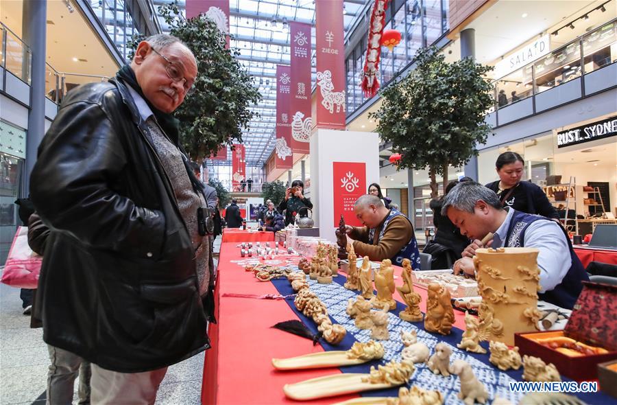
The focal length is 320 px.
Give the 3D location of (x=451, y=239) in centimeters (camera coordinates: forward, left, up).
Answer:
(302, -137, -35)

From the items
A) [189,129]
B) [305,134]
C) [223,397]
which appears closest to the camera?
[223,397]

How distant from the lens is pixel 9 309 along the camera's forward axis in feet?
12.8

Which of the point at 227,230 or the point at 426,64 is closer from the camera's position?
the point at 426,64

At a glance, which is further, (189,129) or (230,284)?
(189,129)

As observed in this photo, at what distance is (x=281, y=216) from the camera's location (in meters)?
5.98

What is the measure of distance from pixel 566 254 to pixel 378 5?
22.6 ft

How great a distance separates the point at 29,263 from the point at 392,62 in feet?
48.4

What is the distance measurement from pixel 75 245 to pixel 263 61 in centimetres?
1813

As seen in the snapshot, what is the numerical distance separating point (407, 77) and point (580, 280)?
531cm

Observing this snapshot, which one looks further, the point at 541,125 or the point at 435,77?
the point at 541,125

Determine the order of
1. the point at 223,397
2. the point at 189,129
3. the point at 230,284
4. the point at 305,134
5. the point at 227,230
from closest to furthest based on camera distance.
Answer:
the point at 223,397 < the point at 230,284 < the point at 189,129 < the point at 227,230 < the point at 305,134

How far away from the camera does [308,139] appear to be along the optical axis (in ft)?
29.4

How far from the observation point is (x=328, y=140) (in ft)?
19.3

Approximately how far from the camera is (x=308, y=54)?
30.3ft

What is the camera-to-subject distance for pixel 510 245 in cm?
155

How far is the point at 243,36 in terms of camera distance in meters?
15.2

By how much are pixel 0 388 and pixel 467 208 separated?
316cm

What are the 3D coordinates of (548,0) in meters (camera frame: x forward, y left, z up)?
(7.71, -5.84, 4.92)

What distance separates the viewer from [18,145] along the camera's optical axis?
20.9 feet

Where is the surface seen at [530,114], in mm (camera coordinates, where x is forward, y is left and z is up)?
(8242, -5777, 2277)

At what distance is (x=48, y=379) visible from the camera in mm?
1536

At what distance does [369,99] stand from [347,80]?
4.39 m
